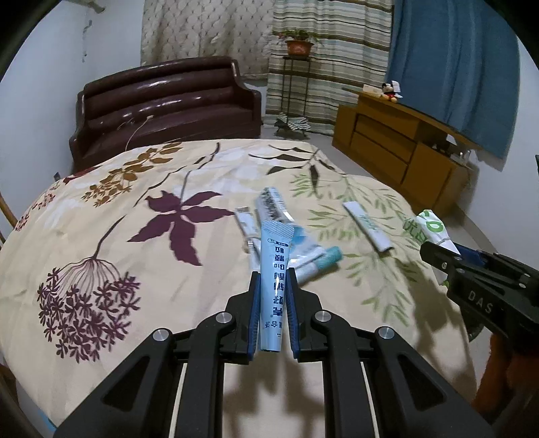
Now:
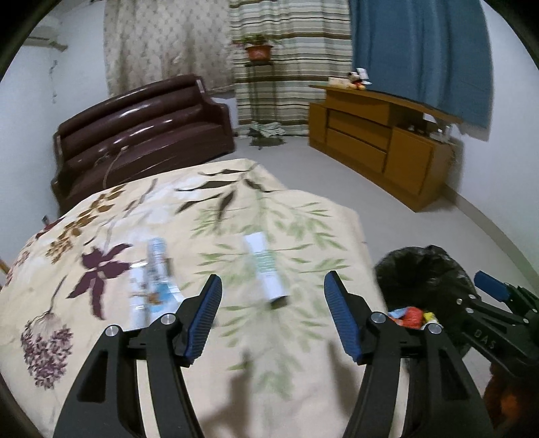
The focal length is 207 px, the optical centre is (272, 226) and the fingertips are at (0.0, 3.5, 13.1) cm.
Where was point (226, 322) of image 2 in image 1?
[349, 266]
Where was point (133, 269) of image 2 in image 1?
[238, 214]
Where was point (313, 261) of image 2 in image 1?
[398, 229]
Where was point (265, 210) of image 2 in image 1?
[352, 186]
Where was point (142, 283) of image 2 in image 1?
[255, 228]
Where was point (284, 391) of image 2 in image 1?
[404, 319]
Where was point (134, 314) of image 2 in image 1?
[259, 255]
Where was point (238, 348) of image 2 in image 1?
[363, 287]
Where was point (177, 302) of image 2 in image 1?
[310, 244]
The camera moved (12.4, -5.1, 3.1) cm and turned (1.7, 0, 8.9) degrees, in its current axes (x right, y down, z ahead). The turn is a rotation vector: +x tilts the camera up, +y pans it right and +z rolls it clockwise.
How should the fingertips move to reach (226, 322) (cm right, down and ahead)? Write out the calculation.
Same point in image 1: (349, 266)
Lens distortion: too large to triangulate
Depth by eye ≈ 16.5 cm
Right of the camera ≈ -4.0 cm
Down from the camera ≈ 8.5 cm
From the fingertips = (right, down, depth) - fingertips = (-4.0, 8.5, 16.5) - (0.0, 3.5, 13.1) = (-4.0, 5.0, 3.4) cm
Would closing now pinch that exact spot? no
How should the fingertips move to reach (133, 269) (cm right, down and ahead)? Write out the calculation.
Same point in image 1: (238, 214)
Lens distortion: too large to triangulate
Depth by eye ≈ 20.0 cm
Right of the camera ≈ -16.4 cm
Down from the camera ≈ 5.0 cm
From the fingertips = (right, down, depth) - fingertips = (-16.4, 5.0, 20.0) - (0.0, 3.5, 13.1) = (-16.4, 1.5, 6.9) cm
Would closing now pinch that exact spot? no
